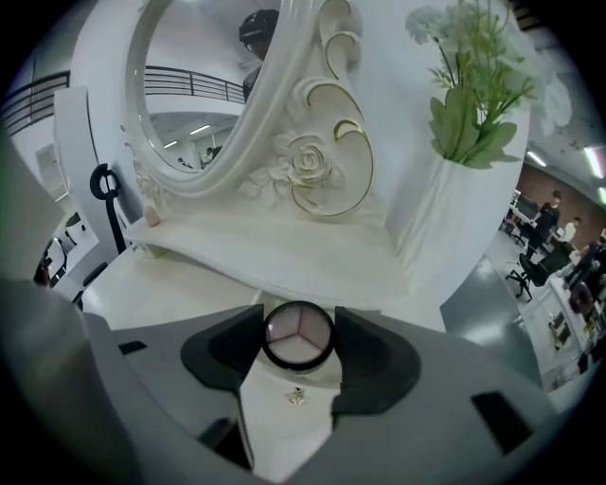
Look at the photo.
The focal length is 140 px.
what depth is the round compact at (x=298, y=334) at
7.7 centimeters
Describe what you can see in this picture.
Your gripper holds a small round black-rimmed case with pale sections in front of a white vanity, with people and desks in a large room behind.
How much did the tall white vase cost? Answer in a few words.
Can't tell from the photo.
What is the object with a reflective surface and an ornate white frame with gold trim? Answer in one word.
Mirror
